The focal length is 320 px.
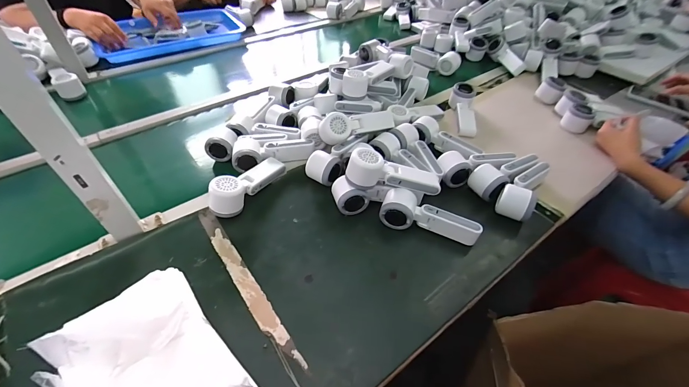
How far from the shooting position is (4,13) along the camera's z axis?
42.72 inches

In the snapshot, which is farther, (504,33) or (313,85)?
(504,33)

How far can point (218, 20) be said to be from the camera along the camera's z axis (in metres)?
1.28

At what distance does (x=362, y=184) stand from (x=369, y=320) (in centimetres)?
21.9

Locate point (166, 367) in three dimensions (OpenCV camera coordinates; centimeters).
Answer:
(-20.2, 19.8, 35.9)

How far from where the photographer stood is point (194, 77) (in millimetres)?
2527

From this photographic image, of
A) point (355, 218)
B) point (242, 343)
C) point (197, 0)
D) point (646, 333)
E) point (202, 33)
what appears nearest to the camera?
point (242, 343)

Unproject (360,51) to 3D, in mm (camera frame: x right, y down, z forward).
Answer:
(48, -426, 947)

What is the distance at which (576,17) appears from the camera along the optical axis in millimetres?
1042

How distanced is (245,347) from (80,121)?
0.89 metres

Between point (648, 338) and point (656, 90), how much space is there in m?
0.68

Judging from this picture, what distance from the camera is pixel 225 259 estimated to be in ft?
1.67

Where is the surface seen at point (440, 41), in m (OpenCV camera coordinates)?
(0.325, -0.515, 1.065)

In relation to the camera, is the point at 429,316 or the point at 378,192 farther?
the point at 378,192

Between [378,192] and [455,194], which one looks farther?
[455,194]

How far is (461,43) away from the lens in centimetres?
102.0

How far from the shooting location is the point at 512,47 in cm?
98.9

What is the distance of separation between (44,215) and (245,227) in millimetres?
473

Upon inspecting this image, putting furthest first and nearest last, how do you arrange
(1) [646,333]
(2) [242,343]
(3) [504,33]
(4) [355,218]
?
(3) [504,33], (1) [646,333], (4) [355,218], (2) [242,343]

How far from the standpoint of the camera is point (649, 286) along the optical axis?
2.559 feet

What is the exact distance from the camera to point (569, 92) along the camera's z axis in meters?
0.80

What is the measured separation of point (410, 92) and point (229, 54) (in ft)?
2.45

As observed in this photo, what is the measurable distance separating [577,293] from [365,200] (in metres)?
0.97
